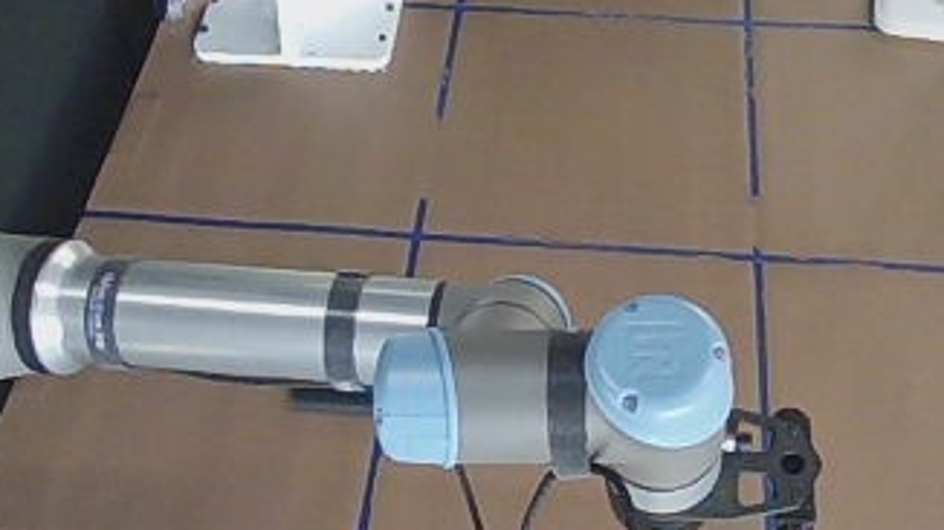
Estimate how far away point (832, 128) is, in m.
1.357
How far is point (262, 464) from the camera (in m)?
1.089
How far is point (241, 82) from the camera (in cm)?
140.0
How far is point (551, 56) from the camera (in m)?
1.435
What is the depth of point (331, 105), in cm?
137.6
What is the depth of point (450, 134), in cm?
135.1
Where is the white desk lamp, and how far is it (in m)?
(916, 4), 1.456 m
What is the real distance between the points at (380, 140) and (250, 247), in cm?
21.9
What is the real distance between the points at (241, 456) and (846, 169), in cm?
78.2
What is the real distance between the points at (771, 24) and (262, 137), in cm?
69.7
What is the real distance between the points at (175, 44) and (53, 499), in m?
0.653
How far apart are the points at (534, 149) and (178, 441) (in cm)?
54.0
